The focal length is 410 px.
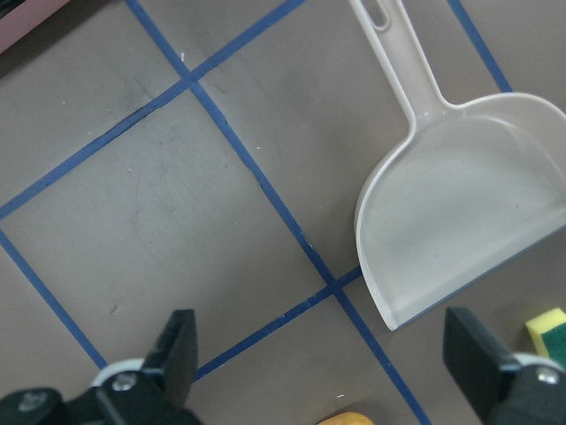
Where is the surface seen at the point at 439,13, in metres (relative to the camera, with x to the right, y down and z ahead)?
(0.135, -0.179, 0.374)

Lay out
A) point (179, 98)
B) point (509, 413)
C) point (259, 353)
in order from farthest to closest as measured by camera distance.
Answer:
point (259, 353) → point (179, 98) → point (509, 413)

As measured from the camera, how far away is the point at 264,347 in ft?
1.36

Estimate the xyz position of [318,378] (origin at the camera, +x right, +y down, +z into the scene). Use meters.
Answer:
(0.029, 0.170, 0.421)

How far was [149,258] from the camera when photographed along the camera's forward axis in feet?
1.31

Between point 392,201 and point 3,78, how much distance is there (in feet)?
1.23

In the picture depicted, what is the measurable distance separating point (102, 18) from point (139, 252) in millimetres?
216

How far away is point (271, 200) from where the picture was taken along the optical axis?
395mm

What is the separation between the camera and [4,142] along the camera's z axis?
38.1 centimetres

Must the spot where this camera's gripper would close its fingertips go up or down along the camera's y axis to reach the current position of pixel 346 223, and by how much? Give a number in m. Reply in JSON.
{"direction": "up", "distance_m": 0.027}

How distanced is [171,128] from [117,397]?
323mm

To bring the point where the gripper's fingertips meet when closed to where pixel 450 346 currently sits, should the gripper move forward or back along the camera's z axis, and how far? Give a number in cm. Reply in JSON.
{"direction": "back", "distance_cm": 2.0}

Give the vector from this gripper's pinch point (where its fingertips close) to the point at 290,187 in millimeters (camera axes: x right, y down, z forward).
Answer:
(-11, -62, 234)

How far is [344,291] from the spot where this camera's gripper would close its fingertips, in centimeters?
25.7

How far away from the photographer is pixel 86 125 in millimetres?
381

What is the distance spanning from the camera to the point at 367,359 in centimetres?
42.0

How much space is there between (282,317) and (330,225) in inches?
4.08

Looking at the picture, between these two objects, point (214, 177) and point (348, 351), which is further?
point (348, 351)

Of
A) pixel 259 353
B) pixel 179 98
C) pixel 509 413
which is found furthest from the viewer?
pixel 259 353

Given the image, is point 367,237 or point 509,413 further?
point 367,237

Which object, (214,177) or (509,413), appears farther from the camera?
(214,177)

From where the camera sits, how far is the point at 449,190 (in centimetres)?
39.7

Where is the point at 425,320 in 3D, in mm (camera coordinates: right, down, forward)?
(136, 109, 415)

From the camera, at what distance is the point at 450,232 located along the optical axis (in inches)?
15.84

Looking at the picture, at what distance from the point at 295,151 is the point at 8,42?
0.27m

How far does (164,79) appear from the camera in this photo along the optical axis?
376mm

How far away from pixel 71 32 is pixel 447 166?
366mm
